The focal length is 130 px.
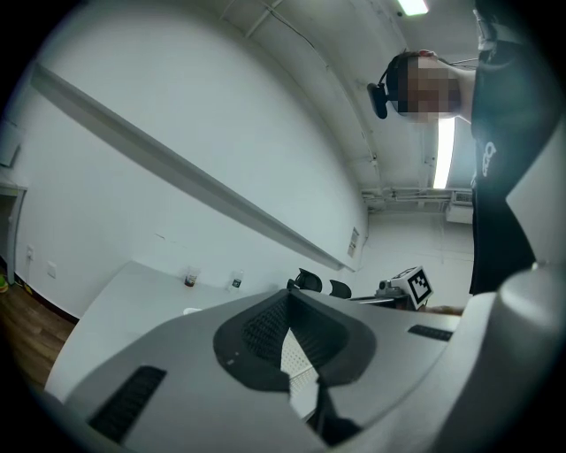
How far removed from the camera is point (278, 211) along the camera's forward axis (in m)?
1.154

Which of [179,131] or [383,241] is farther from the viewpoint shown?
[383,241]

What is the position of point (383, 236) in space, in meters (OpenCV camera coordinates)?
(2.241, 0.245, 2.652)

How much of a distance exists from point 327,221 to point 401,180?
1894 millimetres

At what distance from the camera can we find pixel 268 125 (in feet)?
3.290

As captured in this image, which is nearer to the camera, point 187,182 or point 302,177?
point 187,182

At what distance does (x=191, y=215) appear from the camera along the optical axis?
2.700 ft

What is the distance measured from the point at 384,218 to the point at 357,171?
1.484 meters

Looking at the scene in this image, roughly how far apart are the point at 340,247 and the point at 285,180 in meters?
1.459

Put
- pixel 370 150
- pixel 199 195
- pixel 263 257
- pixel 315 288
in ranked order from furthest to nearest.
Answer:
pixel 370 150 > pixel 263 257 > pixel 315 288 > pixel 199 195

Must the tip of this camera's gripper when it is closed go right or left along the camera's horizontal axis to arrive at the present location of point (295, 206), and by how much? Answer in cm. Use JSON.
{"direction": "right", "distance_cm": 9.6}

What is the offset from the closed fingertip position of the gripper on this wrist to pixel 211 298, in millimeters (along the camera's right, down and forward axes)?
(-493, 428, 647)

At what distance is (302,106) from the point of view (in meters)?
1.261

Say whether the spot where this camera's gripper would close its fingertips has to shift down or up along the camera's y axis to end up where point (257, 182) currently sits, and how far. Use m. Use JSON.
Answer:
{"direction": "up", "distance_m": 0.391}

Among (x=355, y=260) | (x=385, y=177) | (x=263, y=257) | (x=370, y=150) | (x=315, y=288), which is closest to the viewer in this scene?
(x=315, y=288)

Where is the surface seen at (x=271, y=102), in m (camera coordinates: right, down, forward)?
(-0.133, -1.164, 0.986)

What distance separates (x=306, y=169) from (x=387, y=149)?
1.580 m

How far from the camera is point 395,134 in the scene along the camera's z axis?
4.520ft

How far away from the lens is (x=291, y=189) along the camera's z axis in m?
1.241

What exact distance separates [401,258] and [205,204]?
337.1 centimetres

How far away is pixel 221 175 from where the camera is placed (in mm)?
812

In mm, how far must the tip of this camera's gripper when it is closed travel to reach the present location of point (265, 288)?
1355

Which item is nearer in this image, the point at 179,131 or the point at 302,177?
the point at 179,131

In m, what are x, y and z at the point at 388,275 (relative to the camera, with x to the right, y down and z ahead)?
(2.125, 1.022, 2.254)

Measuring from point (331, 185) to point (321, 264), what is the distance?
3.822 ft

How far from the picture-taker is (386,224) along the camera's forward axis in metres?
2.695

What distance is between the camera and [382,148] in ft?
5.538
